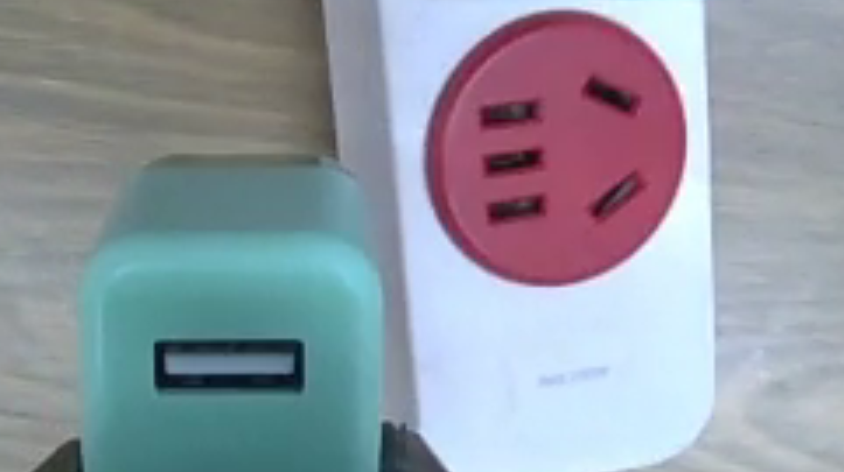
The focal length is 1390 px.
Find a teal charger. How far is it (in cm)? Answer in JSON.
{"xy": [236, 319], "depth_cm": 12.3}
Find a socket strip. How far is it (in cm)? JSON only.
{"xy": [569, 382], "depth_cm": 20.8}
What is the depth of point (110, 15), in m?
0.22
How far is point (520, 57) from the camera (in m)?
0.19
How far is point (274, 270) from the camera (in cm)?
12.2
